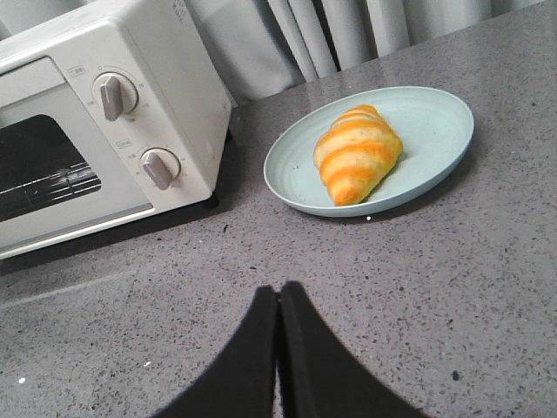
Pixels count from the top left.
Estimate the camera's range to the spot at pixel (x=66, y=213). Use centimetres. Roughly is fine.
44
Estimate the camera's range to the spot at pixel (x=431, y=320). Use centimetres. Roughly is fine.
27
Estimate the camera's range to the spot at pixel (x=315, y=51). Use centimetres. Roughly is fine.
61
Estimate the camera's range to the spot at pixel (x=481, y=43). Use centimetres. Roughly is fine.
53
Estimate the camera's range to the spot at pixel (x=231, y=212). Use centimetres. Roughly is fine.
44
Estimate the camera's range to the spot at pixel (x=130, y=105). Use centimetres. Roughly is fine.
36
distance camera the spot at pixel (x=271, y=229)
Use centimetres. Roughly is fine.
40
